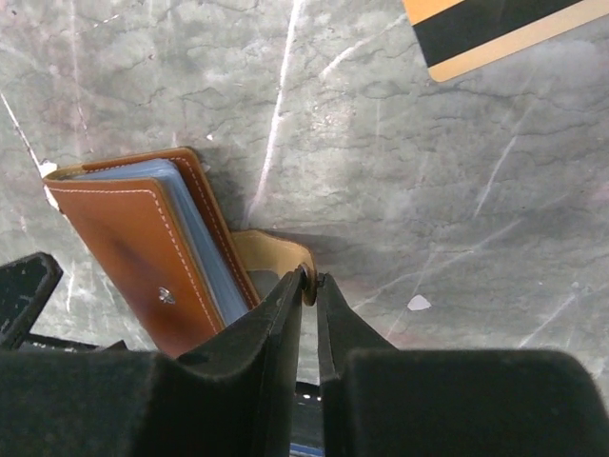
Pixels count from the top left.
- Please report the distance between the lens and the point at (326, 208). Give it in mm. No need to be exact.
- 160 millimetres
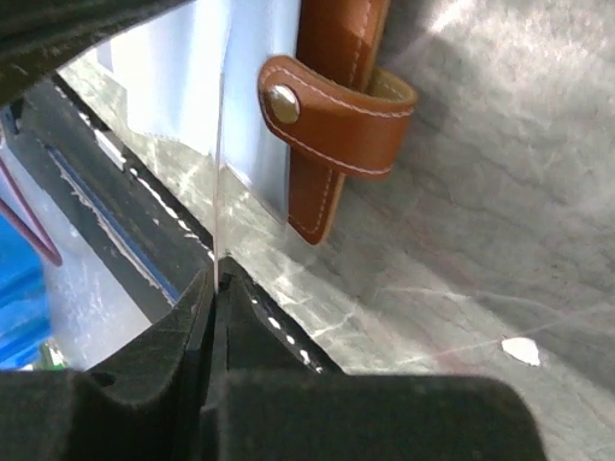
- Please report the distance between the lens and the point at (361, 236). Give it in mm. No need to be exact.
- 167 millimetres
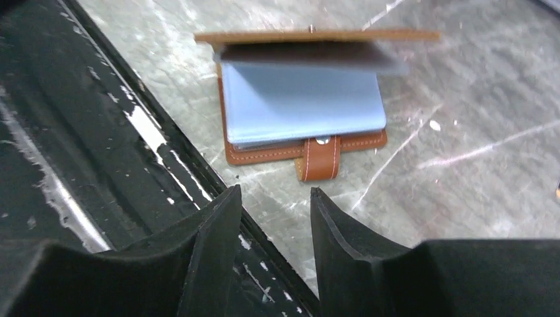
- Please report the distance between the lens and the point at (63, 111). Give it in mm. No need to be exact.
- 175 millimetres
